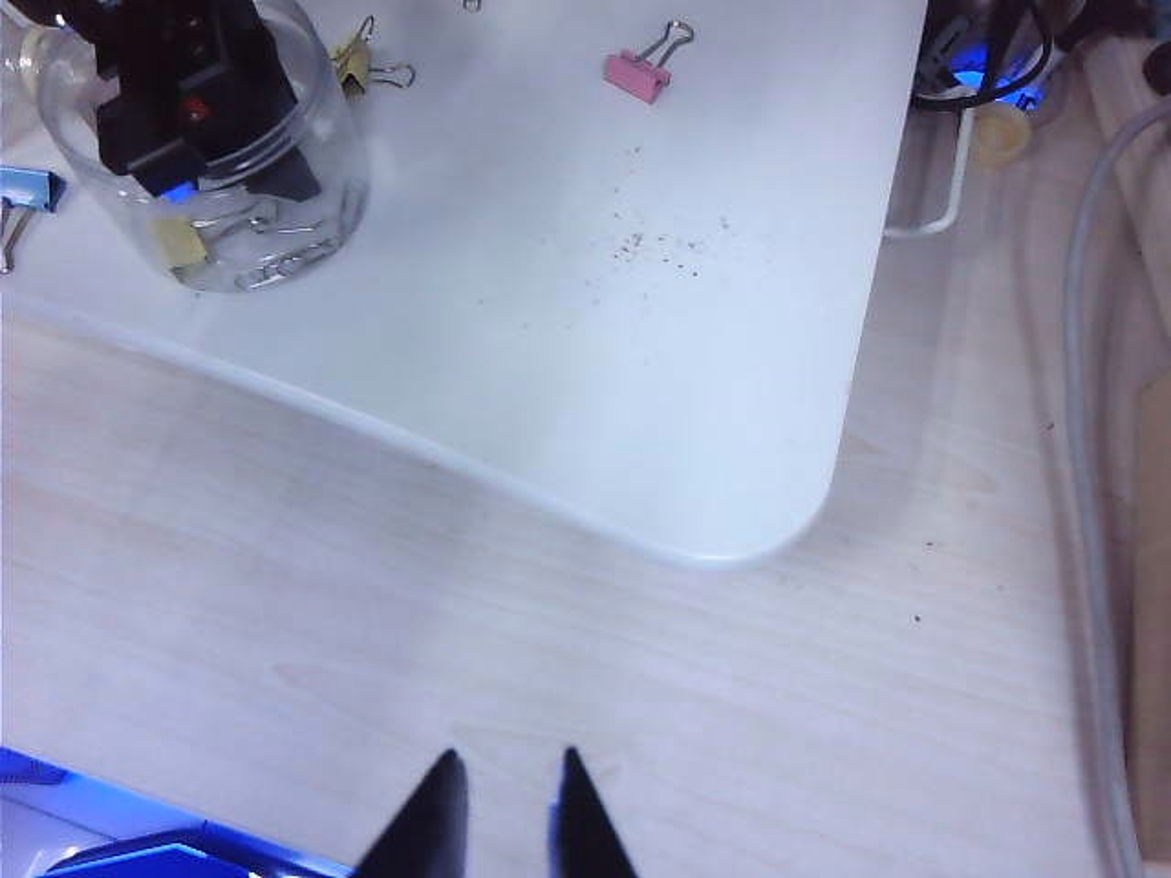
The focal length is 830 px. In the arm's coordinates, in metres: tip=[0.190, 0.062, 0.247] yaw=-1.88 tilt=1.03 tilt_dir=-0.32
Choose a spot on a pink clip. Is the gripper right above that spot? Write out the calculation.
Pink clip: pixel (641, 70)
Where the gripper would land: (562, 834)
Gap right in the image ≈ 0.024 m
Gap up in the image ≈ 0.304 m
Image right, in the arm's axes = (cos(yaw), sin(yaw)) = (cos(-1.88), sin(-1.88)) = (-0.304, -0.953)
Image up, in the arm's axes = (-sin(yaw), cos(yaw)) = (0.953, -0.304)
Move = gap right × image right + gap up × image up = 0.024 × (-0.304, -0.953) + 0.304 × (0.953, -0.304) = (0.282, -0.115) m
Target = tip + move = (0.190, 0.062) + (0.282, -0.115) = (0.472, -0.053) m
Distance to move = √(0.282² + (-0.115)²) = 0.305 m
Lined up (within 0.02 m)? 0.305 ≥ 0.02, so no
